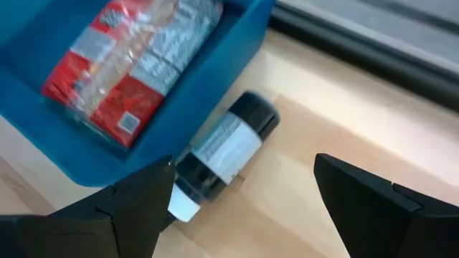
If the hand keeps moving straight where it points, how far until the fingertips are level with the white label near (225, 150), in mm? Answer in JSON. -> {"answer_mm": 39}
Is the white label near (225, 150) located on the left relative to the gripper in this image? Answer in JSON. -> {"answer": true}
